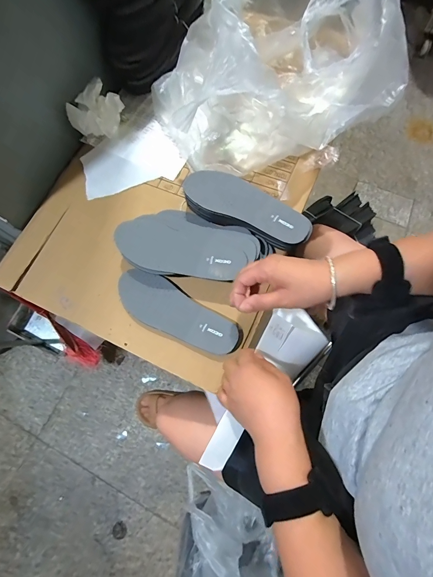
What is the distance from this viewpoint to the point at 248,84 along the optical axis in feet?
1.262

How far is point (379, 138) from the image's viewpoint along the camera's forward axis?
1259mm

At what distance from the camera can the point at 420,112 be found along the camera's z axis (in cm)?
133.3

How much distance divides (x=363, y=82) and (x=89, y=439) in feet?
3.737

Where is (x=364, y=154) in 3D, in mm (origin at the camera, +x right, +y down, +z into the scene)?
(631, -573, 1244)

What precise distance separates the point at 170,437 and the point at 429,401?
41.7 centimetres

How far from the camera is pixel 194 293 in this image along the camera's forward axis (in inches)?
17.87

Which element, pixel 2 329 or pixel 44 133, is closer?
pixel 44 133

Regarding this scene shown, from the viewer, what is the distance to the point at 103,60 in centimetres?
52.0

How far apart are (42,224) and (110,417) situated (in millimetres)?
692

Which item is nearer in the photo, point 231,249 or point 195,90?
point 231,249

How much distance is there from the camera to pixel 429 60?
1.385 m

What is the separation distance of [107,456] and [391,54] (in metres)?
1.159

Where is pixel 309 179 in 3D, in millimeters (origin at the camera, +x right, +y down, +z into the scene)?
(161, -188, 502)

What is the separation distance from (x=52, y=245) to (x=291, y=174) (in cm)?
42.9

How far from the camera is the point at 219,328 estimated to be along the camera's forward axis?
0.422m

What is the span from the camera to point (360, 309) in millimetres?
372

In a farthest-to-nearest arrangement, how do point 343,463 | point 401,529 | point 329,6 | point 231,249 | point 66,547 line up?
point 66,547
point 329,6
point 231,249
point 343,463
point 401,529

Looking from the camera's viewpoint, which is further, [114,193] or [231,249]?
[114,193]

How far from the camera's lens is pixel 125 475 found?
2.937 feet

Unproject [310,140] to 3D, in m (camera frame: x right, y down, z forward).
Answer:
(0.144, -0.228, 0.447)

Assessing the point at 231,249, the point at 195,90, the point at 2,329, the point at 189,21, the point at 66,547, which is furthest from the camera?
the point at 2,329

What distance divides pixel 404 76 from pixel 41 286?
653 mm
